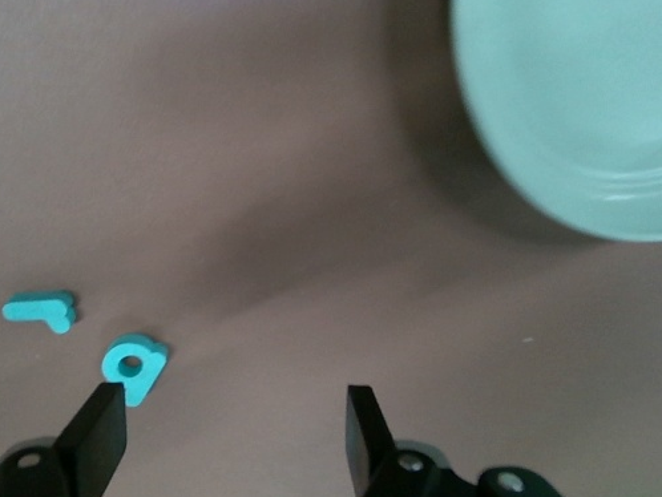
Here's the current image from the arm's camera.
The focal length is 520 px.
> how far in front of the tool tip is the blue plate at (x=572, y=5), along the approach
0.04 m
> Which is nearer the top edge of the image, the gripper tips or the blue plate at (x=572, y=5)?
The blue plate at (x=572, y=5)
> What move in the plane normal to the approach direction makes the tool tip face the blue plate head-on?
Right 0.12 m, up 0.13 m
